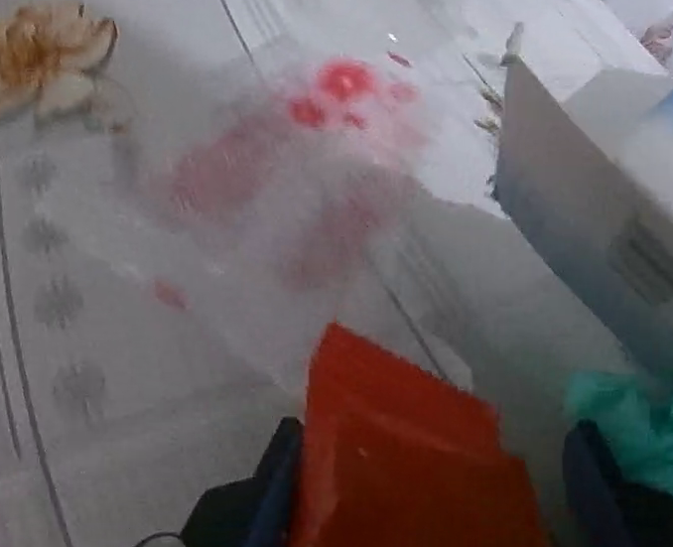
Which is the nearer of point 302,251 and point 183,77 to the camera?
point 302,251

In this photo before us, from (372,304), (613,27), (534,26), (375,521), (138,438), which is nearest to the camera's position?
(375,521)

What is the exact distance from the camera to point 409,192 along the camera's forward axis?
0.194m

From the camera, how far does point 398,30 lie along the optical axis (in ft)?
0.841

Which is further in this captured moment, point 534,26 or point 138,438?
point 534,26

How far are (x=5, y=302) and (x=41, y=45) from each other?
11.6 centimetres

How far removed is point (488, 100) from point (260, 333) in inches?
5.85

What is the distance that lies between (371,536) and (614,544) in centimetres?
3.8

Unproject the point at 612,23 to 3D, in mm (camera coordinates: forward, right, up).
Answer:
(330, 167, 159)

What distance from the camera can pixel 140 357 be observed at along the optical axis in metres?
0.139

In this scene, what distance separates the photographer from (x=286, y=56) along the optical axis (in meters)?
0.227

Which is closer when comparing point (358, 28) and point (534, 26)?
point (358, 28)

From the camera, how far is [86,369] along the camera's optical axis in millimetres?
134

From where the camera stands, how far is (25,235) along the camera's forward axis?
15.4 cm

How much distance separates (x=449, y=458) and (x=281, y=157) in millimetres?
118

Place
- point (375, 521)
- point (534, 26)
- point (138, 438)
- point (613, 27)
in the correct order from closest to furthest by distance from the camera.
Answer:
1. point (375, 521)
2. point (138, 438)
3. point (534, 26)
4. point (613, 27)

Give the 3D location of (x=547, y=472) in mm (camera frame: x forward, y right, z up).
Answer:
(138, 51, -49)

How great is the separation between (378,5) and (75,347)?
207 millimetres

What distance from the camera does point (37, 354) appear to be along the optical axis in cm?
13.3

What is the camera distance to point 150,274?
0.507ft

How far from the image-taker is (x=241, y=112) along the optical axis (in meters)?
0.202

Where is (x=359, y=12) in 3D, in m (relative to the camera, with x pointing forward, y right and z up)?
(0.258, 0.008, 0.117)

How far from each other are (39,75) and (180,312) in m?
0.115
